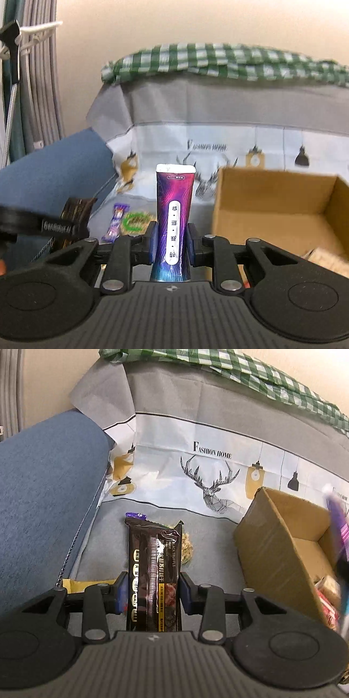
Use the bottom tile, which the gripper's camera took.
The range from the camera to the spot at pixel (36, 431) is 0.252 metres.
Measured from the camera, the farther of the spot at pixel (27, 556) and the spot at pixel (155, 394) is the spot at pixel (155, 394).
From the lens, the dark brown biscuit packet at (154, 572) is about 0.141 metres away.
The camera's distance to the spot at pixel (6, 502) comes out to 0.136 metres.
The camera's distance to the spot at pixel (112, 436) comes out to 0.387 metres.
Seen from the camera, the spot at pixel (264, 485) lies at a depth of 0.591 metres.
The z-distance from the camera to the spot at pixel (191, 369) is 0.427 metres.
